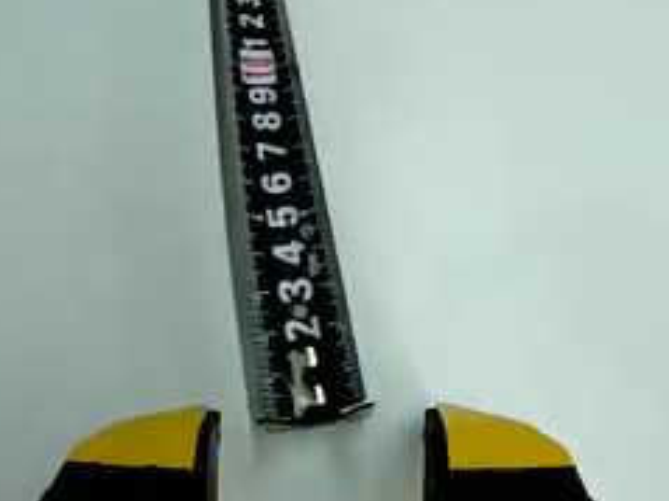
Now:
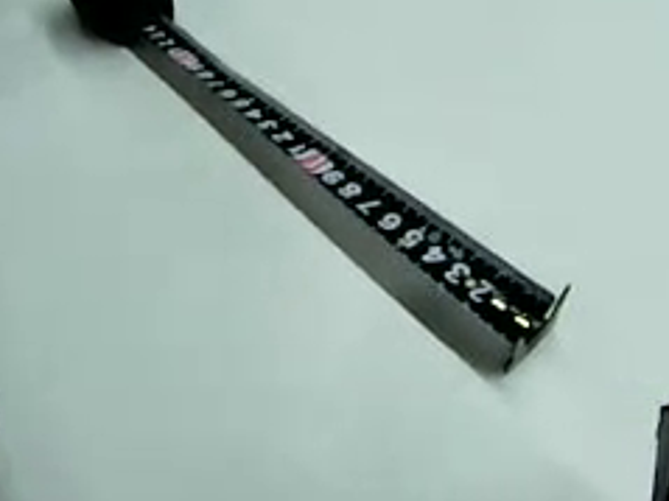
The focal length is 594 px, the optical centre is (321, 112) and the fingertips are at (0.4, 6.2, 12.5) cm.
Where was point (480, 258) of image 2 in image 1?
[328, 290]
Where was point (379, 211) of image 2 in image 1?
[275, 163]
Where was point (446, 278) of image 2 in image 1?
[278, 289]
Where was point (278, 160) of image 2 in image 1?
[224, 51]
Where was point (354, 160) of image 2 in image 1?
[296, 86]
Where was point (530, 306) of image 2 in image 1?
[337, 385]
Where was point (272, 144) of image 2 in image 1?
[232, 26]
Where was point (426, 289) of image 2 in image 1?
[250, 288]
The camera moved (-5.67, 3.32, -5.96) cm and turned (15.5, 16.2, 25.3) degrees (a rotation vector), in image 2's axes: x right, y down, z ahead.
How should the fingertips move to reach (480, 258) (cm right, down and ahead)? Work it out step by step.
In image 1: (328, 290)
Lens distortion: small
With the camera's turn undone = (328, 290) rotated by (-15.5, -16.2, -25.3) degrees = (278, 502)
Parallax in y = 502 - 258 = 244 px
Pixels from centre = 502 - 112 = 390 px
Depth = (focal length * move down - pixels from centre * move ahead) / parallax = (594 * 3.32 - 390 * (-5.96)) / 244 = (1972.08 - (-2324.4)) / 244 = 4296.48 / 244 = 17.6 cm
Right of the camera ≈ 4.9 cm
Down from the camera ≈ 4.5 cm
From the fingertips = (right, down, depth) - fingertips = (4.9, 4.5, 17.6) - (0.4, 6.2, 12.5) = (4.5, -1.7, 5.1) cm
Would the fingertips close on that exact spot? no
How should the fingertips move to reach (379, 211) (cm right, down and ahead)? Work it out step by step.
In image 1: (275, 163)
Lens distortion: small
With the camera's turn undone = (275, 163) rotated by (-15.5, -16.2, -25.3) degrees = (162, 394)
Parallax in x = 162 - 379 = -217 px
Pixels from centre = 162 - 321 = -159 px
Depth = (focal length * move right - pixels from centre * move ahead) / parallax = (594 * (-5.67) - (-159) * (-5.96)) / (-217) = (-3367.98 - 947.64) / (-217) = -4315.62 / (-217) = 19.9 cm
Right of the camera = (x - centre x) * depth / focal length = (379 - 321) * 19.9 / 594 = 1.9 cm
Down from the camera = (y - centre y) * depth / focal length = (211 - 112) * 19.9 / 594 = 3.3 cm
From the fingertips = (right, down, depth) - fingertips = (1.9, 3.3, 19.9) - (0.4, 6.2, 12.5) = (1.5, -2.9, 7.4) cm
Would the fingertips close on that exact spot? no
